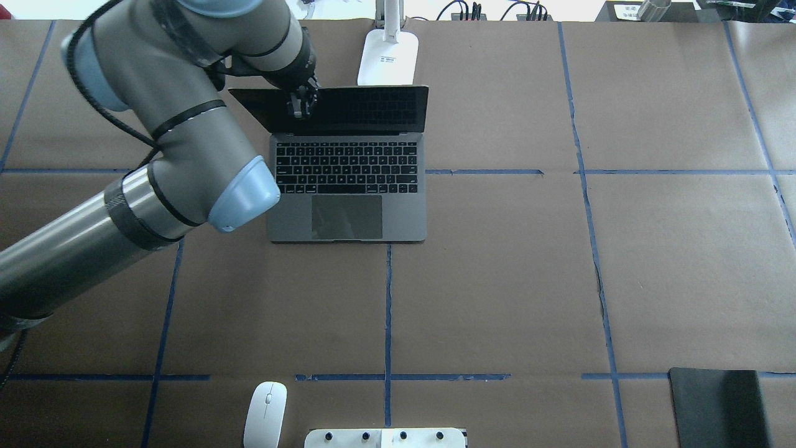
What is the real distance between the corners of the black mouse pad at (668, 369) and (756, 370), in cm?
14.7
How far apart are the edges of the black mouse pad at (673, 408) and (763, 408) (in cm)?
14.4
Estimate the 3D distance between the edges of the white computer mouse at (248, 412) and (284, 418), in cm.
5.8
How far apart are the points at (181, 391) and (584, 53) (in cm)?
108.6
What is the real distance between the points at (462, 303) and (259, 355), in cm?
37.6
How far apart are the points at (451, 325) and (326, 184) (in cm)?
35.9
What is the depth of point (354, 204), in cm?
86.0
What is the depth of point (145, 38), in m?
0.369
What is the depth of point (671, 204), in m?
0.877
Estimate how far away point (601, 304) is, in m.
0.801
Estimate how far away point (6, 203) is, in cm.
85.9
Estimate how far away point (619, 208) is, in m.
0.868
